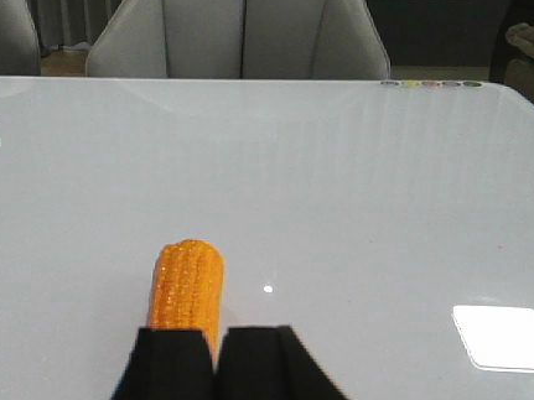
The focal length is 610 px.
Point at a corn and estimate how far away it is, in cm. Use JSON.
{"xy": [188, 271], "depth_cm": 37.5}
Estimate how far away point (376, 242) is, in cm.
48.7
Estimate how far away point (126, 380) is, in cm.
9.6
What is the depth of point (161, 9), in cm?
102.1
